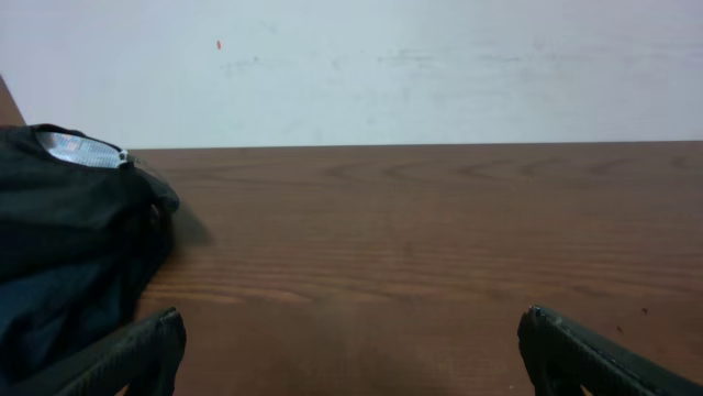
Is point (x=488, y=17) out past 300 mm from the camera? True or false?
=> true
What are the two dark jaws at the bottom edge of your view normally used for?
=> Gripping and picking up objects
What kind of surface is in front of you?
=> A brown wood-grain surface
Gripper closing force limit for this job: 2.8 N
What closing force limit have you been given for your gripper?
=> 2.8 N
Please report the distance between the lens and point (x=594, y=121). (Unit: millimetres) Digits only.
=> 596
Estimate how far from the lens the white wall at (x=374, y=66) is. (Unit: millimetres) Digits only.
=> 555
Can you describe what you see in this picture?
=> A dark fabric item with a light patterned patch sits at the left of a brown wood-grain surface, with a pale wall behind it and two dark gripper jaws at the bottom.
